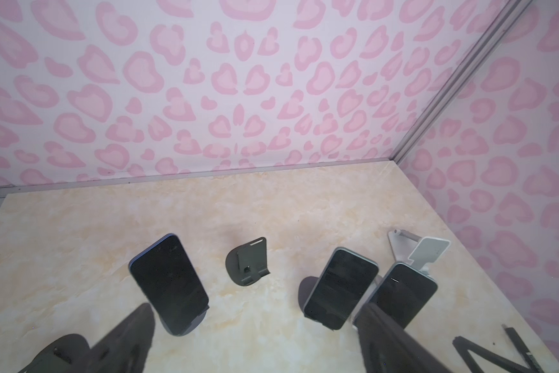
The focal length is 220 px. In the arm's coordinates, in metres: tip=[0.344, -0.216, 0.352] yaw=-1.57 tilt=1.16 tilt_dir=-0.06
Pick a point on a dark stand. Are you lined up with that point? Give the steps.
Dark stand: pixel (247, 259)
Where the gripper would land, going straight down: (223, 366)
Error right in the picture: about 0.030 m
Error up in the picture: about 0.146 m
Picture right, in the arm's axes = (cos(yaw), sin(yaw)) = (cos(-1.57), sin(-1.57)) = (0.001, -1.000)
Picture up, in the arm's axes = (-sin(yaw), cos(yaw)) = (1.000, 0.001)
Move = error right * picture right + error up * picture up = 0.030 * (0.001, -1.000) + 0.146 * (1.000, 0.001) = (0.146, -0.030) m
Target = tip + move = (0.344, -0.216) + (0.146, -0.030) = (0.490, -0.246) m
Length of the move = sqrt(0.146^2 + (-0.030)^2) = 0.149 m
Lined up (within 0.02 m)? 0.149 >= 0.02, so no
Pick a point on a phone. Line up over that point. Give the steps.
Phone: pixel (348, 276)
Where the gripper would land, going straight down: (223, 366)
Error right in the picture: about 0.189 m
Error up in the picture: about 0.103 m
Picture right, in the arm's axes = (cos(yaw), sin(yaw)) = (cos(-1.57), sin(-1.57)) = (0.001, -1.000)
Picture up, in the arm's axes = (-sin(yaw), cos(yaw)) = (1.000, 0.001)
Move = error right * picture right + error up * picture up = 0.189 * (0.001, -1.000) + 0.103 * (1.000, 0.001) = (0.103, -0.189) m
Target = tip + move = (0.344, -0.216) + (0.103, -0.189) = (0.447, -0.405) m
Length of the move = sqrt(0.103^2 + (-0.189)^2) = 0.215 m
Lined up before the move (within 0.02 m)? 0.215 >= 0.02, so no
